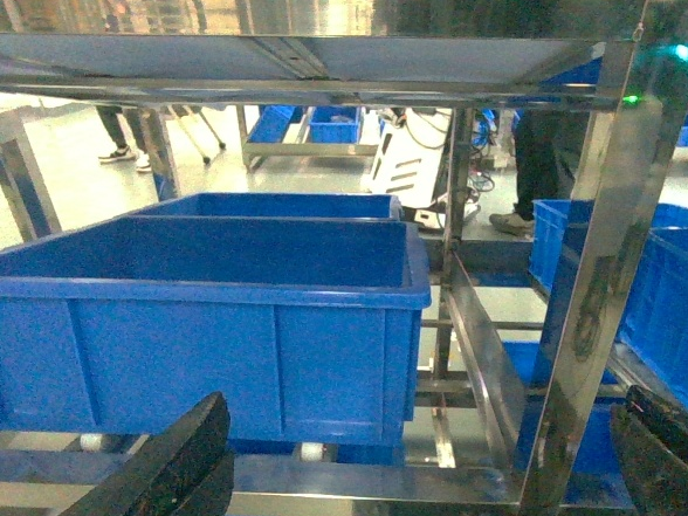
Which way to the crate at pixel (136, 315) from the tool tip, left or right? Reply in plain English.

Relative to my fingers, the crate at pixel (136, 315) is on my left.

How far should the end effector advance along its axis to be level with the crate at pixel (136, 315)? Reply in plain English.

In the gripper's forward direction, the gap from the tips to the crate at pixel (136, 315) measures 28.5 centimetres.

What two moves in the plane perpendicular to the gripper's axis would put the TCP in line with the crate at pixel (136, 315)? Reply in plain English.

The in-plane displacement from the gripper axis to the crate at pixel (136, 315) amounts to 23.4 centimetres to the left and 16.7 centimetres down.

